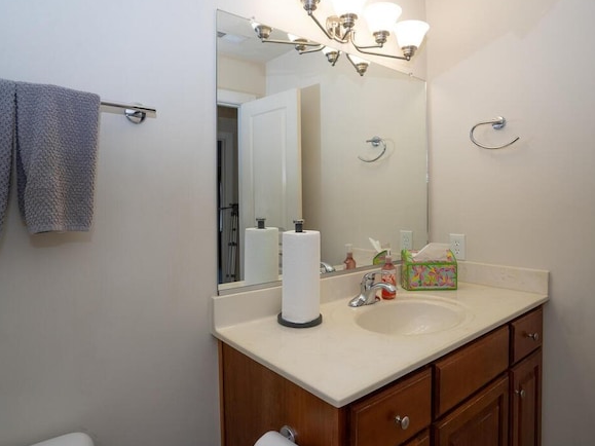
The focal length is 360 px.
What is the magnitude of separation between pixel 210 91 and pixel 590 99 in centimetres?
137

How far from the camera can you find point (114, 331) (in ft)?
3.23

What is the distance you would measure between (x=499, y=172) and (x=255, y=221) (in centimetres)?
110

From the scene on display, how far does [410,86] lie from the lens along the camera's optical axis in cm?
180

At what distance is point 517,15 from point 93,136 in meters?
1.68

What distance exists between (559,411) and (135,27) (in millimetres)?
2015

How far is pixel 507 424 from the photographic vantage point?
125 cm

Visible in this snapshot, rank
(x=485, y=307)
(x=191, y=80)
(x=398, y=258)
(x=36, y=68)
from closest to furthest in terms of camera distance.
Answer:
(x=36, y=68)
(x=191, y=80)
(x=485, y=307)
(x=398, y=258)

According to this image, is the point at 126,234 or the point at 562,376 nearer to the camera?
the point at 126,234

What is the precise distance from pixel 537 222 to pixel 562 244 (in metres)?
0.12

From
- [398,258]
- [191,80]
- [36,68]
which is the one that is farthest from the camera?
[398,258]

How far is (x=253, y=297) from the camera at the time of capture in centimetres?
119

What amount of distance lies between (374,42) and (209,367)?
4.92ft

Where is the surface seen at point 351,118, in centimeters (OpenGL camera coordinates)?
(24, 46, -160)

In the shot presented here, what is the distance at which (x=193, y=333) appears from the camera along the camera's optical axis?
1.12 meters

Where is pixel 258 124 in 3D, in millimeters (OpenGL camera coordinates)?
(-136, 343, -1262)

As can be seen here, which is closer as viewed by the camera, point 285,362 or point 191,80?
point 285,362

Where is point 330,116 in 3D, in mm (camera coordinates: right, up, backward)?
(138, 445, -1512)

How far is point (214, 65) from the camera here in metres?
1.14

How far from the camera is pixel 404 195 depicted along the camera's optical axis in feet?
5.89

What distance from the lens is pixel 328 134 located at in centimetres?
151

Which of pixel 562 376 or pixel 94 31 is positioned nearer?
pixel 94 31

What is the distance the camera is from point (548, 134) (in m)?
1.44
